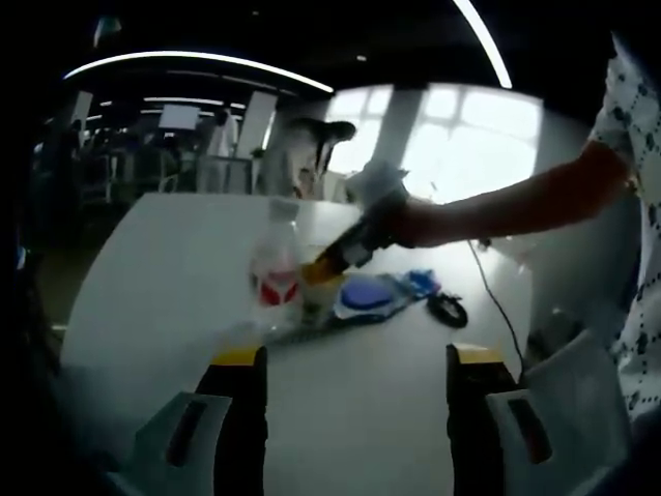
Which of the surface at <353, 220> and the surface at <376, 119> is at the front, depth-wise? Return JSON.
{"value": "surface at <353, 220>"}
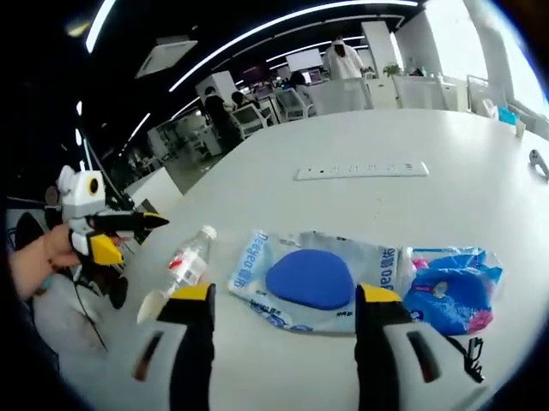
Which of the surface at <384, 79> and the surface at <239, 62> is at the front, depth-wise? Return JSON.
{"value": "surface at <384, 79>"}
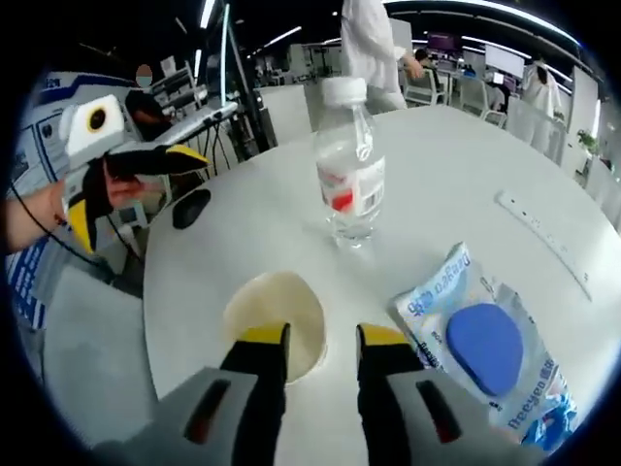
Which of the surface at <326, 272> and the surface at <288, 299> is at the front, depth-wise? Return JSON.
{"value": "surface at <288, 299>"}
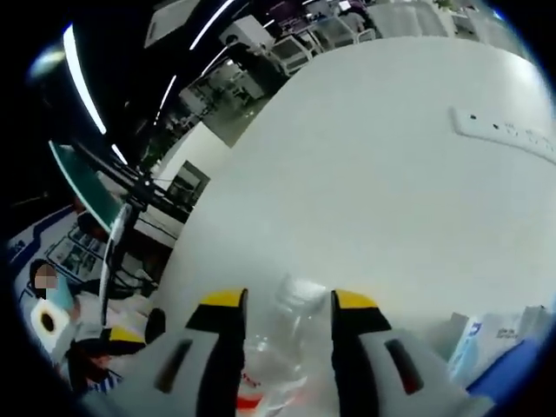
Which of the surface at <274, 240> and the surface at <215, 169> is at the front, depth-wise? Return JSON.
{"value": "surface at <274, 240>"}
